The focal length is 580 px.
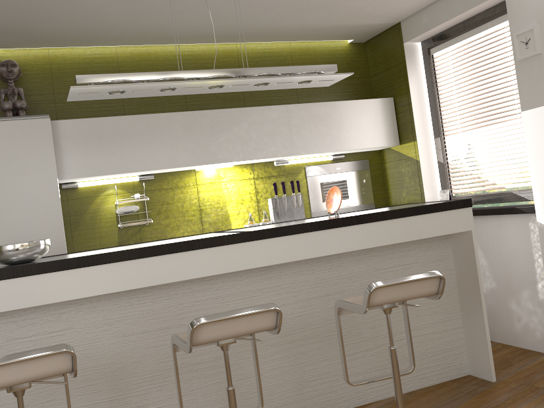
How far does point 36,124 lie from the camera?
3949mm

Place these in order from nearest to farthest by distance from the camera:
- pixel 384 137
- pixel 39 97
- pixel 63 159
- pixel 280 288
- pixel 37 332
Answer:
pixel 37 332
pixel 280 288
pixel 63 159
pixel 39 97
pixel 384 137

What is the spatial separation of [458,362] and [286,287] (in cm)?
131

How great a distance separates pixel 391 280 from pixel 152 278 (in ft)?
3.76

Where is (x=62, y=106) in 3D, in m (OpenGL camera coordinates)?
(-1.63, 0.76, -4.46)

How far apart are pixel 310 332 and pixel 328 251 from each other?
1.69ft

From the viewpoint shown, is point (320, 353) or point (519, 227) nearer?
point (320, 353)

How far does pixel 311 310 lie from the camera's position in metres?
3.42

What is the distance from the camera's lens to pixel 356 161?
544 centimetres

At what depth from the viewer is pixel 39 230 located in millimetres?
3925

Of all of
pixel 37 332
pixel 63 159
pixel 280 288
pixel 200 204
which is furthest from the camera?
pixel 200 204

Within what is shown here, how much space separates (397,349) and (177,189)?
2185 mm

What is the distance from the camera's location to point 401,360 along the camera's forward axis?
11.9 feet

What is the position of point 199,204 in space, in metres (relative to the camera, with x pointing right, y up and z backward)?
(-0.61, -0.01, -4.86)

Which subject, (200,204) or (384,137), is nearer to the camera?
(200,204)

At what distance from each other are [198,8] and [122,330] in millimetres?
2250

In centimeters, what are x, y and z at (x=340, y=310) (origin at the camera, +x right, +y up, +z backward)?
(35, -55, -302)

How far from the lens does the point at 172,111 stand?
4803 millimetres

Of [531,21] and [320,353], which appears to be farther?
[531,21]

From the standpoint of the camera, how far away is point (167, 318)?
3.09 m

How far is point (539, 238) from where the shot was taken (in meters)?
3.86

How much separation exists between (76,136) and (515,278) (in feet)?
10.9

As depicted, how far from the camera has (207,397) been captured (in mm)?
3156
